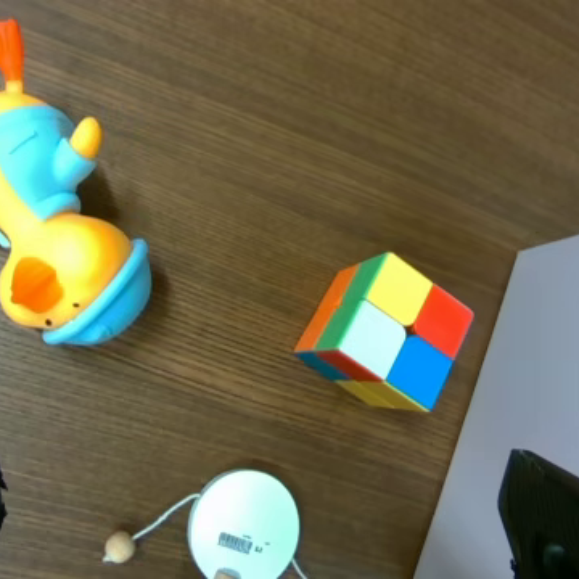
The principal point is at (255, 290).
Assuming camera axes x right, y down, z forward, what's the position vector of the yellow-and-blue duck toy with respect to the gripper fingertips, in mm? (-83, -82, 90)
